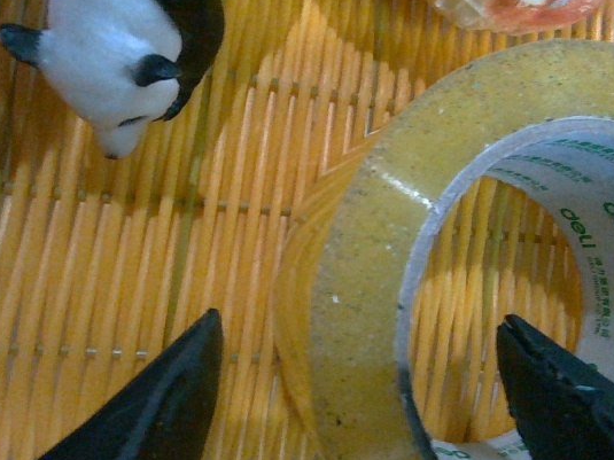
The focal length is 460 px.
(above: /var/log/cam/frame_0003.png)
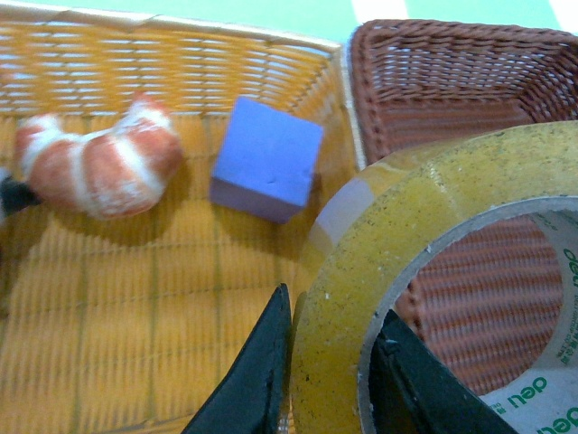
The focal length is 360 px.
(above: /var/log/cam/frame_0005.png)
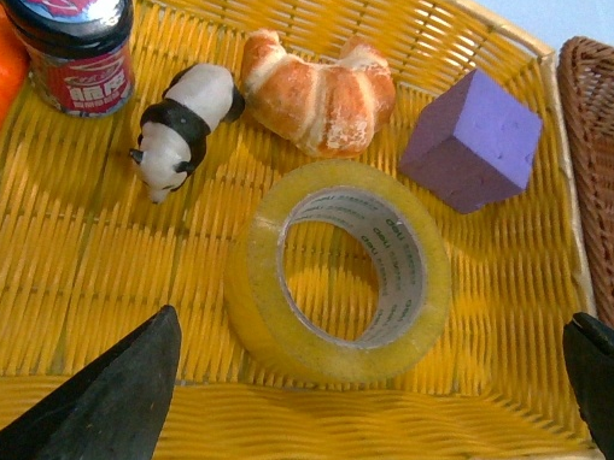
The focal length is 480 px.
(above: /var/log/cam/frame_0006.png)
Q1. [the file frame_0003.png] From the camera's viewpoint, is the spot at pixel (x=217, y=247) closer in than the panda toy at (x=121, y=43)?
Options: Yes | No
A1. No

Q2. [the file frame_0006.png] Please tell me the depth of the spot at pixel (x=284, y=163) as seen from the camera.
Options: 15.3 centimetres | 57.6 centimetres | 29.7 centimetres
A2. 29.7 centimetres

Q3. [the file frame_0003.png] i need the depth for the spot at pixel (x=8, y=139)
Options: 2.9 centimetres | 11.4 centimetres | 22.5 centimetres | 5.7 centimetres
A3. 11.4 centimetres

